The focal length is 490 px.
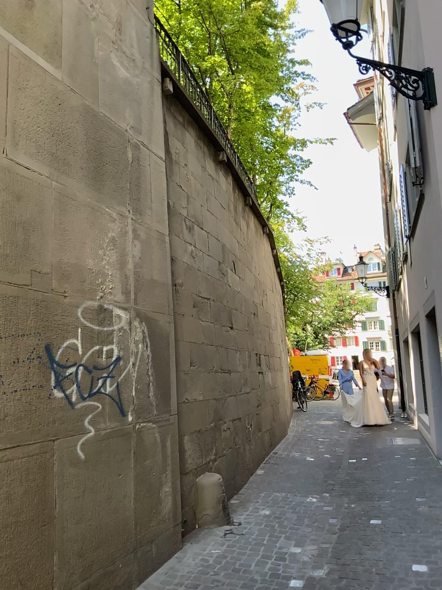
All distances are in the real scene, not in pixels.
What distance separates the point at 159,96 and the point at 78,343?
2788 mm

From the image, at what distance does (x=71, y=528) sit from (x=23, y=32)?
10.3ft

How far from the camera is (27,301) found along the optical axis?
2885 millimetres

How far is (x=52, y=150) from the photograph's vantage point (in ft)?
10.6

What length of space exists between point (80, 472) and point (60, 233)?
155 centimetres

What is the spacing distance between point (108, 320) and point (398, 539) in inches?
121

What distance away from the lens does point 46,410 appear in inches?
115

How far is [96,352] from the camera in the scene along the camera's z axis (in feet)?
11.2

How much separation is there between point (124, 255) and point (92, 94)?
4.09 feet

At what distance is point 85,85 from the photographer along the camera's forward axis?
3.68 metres

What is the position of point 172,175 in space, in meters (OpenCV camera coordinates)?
(-0.50, -1.19, 4.94)

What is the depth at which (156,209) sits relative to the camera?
4.45 metres

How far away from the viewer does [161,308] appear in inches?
172

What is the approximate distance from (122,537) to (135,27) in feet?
14.3

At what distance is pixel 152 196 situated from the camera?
439 centimetres

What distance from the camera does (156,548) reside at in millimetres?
3855

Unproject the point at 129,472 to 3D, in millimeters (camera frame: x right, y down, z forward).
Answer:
(-691, 1330, 3650)

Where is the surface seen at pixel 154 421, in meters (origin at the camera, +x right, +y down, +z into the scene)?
(-0.56, 1.07, 4.08)
